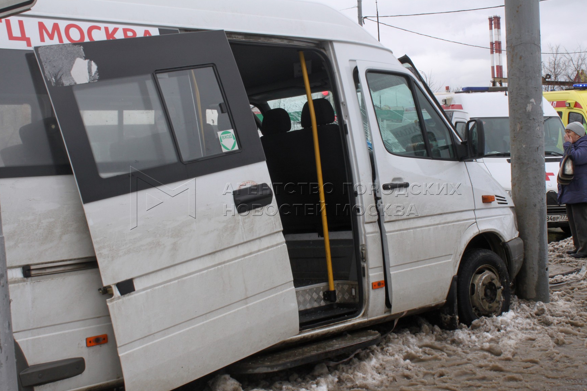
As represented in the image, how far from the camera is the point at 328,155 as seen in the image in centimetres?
435

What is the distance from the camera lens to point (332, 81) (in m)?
3.89

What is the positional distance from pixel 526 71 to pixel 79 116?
4.16 meters

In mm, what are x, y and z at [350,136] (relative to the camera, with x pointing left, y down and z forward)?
(-409, -418, 3838)

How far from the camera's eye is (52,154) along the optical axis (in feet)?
8.45

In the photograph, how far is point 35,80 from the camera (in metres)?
2.55

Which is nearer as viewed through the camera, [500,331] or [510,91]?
[500,331]

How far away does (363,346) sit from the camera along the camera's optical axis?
373cm

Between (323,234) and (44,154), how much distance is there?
2367 millimetres

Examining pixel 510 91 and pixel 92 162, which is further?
pixel 510 91

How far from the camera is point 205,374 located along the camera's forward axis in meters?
2.98

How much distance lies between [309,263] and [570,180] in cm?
465

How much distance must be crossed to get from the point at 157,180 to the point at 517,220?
3799 millimetres

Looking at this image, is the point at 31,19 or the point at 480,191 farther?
the point at 480,191

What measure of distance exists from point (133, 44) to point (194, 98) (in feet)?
1.41

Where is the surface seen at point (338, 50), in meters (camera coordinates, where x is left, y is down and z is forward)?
(-0.32, -1.04, 3.87)

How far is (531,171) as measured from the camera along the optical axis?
16.8 feet

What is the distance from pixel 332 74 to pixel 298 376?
2137 mm

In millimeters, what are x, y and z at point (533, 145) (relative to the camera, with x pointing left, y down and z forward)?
(-2278, -473, 5105)

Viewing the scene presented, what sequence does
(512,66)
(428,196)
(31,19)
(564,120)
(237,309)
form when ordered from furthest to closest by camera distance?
(564,120) > (512,66) > (428,196) > (237,309) > (31,19)

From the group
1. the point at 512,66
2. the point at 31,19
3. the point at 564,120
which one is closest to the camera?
the point at 31,19

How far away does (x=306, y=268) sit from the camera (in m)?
4.52

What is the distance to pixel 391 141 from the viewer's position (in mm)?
4061
